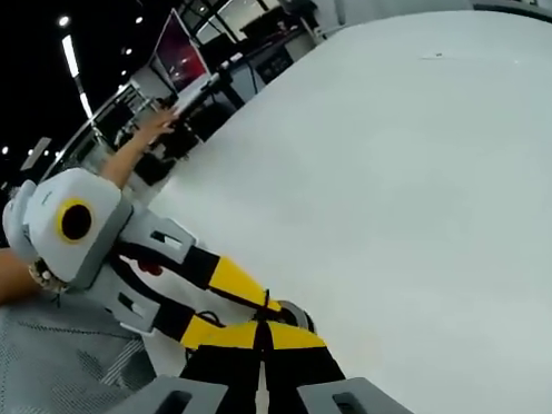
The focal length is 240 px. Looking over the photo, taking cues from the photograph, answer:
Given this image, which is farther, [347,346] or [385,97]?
[385,97]

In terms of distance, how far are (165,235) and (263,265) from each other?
0.282ft

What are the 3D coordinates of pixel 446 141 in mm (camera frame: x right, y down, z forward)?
(159, -59, 170)

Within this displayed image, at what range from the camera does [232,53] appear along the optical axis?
86.03 inches

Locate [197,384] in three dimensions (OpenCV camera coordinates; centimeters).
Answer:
(-2.1, 5.0, 5.0)

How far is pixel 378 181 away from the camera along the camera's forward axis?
0.188 meters

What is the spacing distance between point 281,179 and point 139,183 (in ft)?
13.242

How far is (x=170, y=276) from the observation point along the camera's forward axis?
0.838ft

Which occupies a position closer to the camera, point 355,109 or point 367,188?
point 367,188

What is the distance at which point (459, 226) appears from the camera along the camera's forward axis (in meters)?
0.124

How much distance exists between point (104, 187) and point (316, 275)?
15.8 centimetres

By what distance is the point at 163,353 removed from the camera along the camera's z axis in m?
0.178

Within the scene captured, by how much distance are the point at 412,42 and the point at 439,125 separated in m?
0.355

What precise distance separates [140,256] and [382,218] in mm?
182

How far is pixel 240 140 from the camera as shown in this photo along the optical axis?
424 millimetres

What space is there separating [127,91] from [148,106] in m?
1.290

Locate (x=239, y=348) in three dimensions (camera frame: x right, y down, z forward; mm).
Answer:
(-13, 52, 74)

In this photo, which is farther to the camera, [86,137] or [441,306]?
[86,137]

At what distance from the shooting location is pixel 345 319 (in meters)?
0.131

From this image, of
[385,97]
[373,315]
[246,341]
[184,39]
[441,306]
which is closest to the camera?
[246,341]

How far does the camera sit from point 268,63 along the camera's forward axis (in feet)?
6.005

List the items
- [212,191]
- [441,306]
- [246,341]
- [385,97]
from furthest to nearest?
[212,191] > [385,97] > [441,306] > [246,341]

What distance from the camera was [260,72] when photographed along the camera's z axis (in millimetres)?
1837
